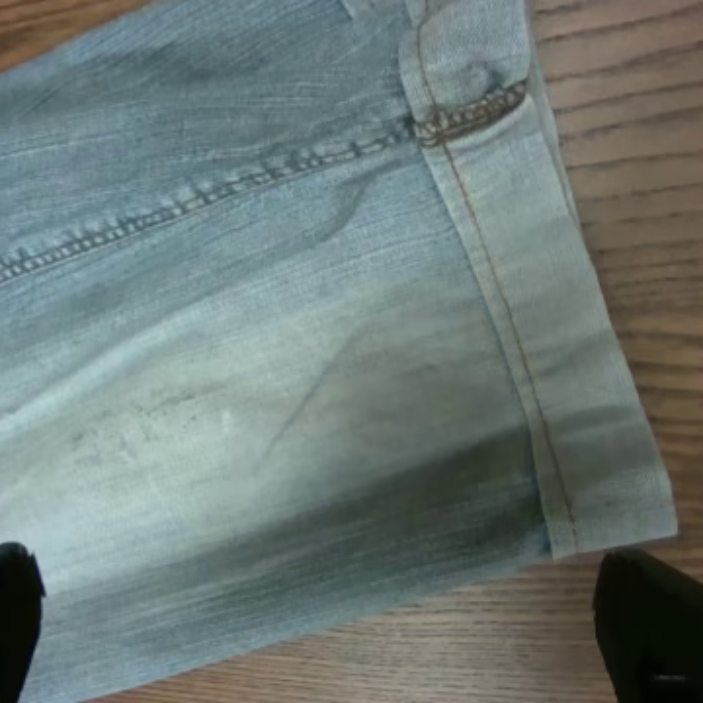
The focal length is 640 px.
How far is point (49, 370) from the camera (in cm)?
25.4
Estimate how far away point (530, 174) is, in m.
0.202
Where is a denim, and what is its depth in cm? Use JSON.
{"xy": [163, 323], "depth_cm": 24.0}
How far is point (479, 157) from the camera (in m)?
0.203
